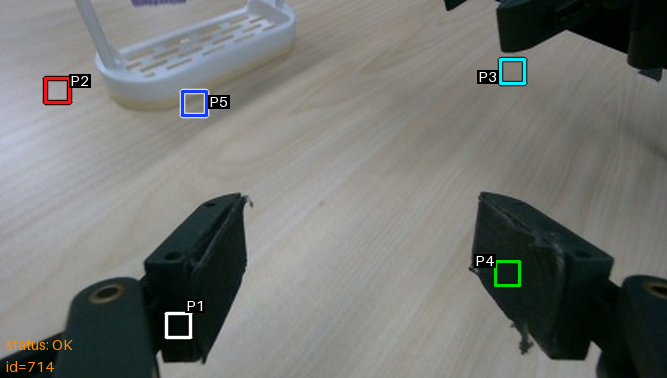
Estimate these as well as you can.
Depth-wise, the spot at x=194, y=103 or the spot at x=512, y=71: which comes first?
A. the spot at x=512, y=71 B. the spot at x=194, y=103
B
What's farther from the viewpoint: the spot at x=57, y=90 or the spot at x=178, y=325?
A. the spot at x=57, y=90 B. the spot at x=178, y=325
A
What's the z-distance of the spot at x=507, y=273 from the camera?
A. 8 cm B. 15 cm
A
